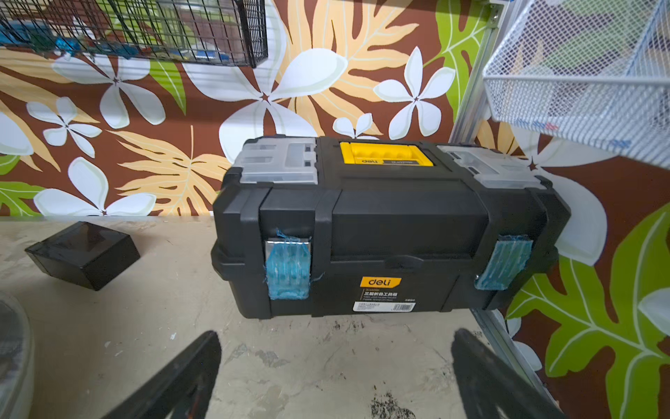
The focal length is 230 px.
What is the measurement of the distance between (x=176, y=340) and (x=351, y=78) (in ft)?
1.46

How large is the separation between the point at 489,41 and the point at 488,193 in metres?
0.29

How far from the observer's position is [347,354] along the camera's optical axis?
0.29m

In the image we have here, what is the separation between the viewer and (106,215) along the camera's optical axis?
0.49 m

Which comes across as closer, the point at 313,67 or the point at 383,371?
the point at 383,371

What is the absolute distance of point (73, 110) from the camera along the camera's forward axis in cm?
39.3

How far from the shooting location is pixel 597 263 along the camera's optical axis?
0.863 feet

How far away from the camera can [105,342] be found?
0.931 feet

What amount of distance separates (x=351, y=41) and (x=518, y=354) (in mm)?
519

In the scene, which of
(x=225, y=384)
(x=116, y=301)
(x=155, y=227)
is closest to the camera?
(x=225, y=384)

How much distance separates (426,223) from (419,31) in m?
0.32

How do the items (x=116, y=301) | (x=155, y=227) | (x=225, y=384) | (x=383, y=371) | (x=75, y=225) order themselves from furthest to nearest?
(x=155, y=227) > (x=75, y=225) > (x=116, y=301) > (x=383, y=371) > (x=225, y=384)

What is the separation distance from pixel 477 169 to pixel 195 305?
423 mm

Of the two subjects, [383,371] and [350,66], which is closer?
[383,371]

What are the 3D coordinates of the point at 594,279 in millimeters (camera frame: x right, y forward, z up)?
(296, 265, -74)

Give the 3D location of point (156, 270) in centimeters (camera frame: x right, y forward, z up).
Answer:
(-28.1, 37.2, -9.0)

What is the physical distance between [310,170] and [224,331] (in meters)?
0.23

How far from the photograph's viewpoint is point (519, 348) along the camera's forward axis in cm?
36.6

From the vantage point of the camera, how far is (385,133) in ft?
1.54

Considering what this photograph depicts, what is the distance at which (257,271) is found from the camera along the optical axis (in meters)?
0.25

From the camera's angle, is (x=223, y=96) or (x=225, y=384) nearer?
(x=225, y=384)

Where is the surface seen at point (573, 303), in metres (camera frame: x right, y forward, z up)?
(0.295, 0.288, -0.109)

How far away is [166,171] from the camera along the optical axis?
18.29 inches
